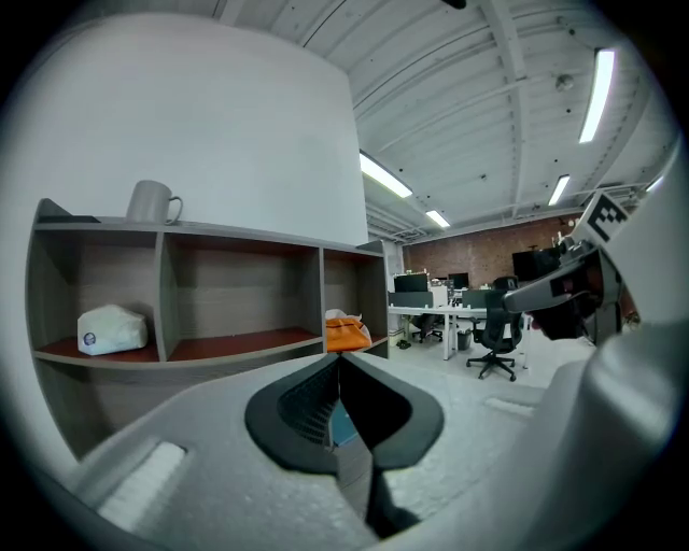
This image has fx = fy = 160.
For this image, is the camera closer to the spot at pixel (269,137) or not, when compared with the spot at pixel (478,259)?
yes
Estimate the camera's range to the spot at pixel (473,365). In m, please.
1.7m
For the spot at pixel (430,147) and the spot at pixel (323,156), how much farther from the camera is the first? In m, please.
1.1m
